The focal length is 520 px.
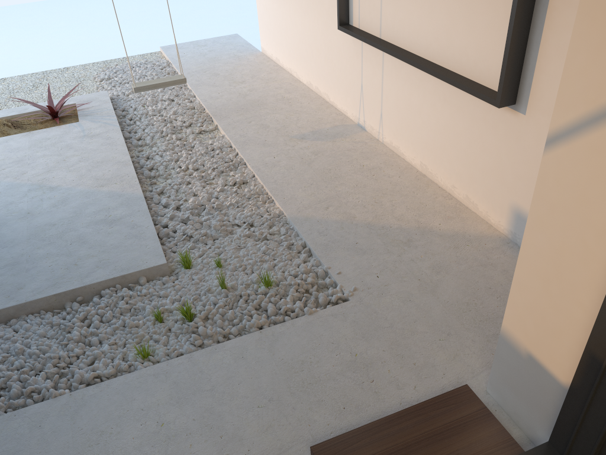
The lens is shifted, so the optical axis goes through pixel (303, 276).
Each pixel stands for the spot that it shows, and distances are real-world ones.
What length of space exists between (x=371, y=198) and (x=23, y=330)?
2253 mm

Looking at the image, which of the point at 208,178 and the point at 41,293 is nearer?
the point at 41,293

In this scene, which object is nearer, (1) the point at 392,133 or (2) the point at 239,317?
(2) the point at 239,317

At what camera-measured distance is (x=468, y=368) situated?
2343 millimetres

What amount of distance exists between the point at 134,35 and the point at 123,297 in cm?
920

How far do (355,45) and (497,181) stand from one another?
1.85 m

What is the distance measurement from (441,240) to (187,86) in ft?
12.6

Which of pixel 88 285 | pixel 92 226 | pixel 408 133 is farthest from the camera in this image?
pixel 408 133

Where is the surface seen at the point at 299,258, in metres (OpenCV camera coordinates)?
(-0.02, -0.11, 3.15)

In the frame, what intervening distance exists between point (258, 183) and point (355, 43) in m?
1.41

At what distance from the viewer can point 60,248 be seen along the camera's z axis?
3.20 meters

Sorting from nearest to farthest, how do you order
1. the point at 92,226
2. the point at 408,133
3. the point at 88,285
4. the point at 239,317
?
the point at 239,317 < the point at 88,285 < the point at 92,226 < the point at 408,133

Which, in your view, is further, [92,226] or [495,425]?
[92,226]

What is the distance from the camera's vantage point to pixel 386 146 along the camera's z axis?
4.16 metres

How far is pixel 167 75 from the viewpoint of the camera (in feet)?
19.8

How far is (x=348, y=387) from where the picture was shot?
230 cm

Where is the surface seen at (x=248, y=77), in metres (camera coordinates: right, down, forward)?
(-0.59, -2.17, 5.70)

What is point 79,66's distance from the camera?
21.8ft

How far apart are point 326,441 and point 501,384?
755 millimetres

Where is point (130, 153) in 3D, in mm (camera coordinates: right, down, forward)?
(-1485, -1065, 4498)

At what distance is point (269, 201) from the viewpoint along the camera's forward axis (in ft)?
12.0

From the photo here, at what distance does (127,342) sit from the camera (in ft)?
8.63

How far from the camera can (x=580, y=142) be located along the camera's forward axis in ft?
4.67
